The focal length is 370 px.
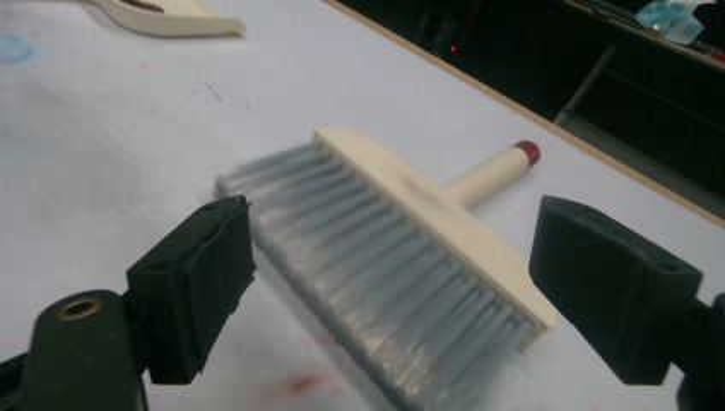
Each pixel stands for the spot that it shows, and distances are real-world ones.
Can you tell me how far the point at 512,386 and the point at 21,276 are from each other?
0.648ft

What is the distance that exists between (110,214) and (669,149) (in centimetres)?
173.4

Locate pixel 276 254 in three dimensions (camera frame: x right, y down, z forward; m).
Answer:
(-0.037, 0.021, 0.161)

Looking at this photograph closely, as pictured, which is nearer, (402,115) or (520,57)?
(402,115)

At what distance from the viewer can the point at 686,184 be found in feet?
4.46

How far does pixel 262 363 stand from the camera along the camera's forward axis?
0.448ft

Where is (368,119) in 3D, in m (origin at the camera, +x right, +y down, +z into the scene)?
(0.005, -0.070, 0.302)

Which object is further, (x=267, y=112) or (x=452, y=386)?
(x=267, y=112)

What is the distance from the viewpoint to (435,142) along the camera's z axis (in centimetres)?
30.3

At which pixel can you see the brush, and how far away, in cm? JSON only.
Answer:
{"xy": [402, 249], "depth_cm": 17.8}

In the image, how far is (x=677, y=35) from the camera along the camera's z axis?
3.385 feet

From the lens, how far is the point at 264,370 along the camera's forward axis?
0.14 m

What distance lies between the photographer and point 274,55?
1.119 ft

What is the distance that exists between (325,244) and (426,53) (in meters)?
0.47

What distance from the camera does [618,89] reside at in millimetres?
1377

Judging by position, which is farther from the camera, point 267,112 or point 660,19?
point 660,19

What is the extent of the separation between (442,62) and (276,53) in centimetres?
28.6

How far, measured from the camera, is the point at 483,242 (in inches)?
7.35
